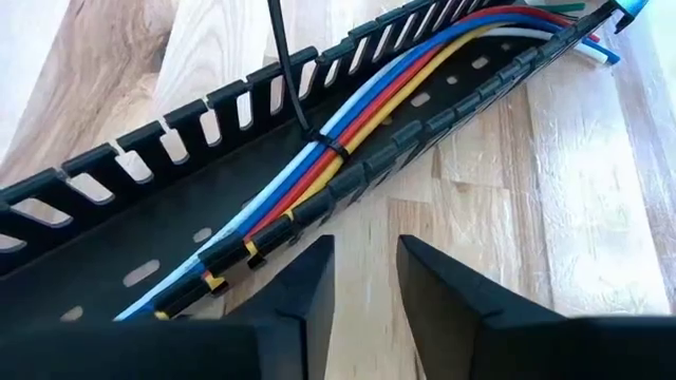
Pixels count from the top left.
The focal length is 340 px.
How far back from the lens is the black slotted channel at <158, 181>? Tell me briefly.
The depth is 4.8 inches.

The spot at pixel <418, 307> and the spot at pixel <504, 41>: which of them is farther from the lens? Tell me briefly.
The spot at pixel <504, 41> is the farther one.

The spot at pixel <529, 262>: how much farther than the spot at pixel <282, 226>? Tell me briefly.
Roughly 2.7 inches.

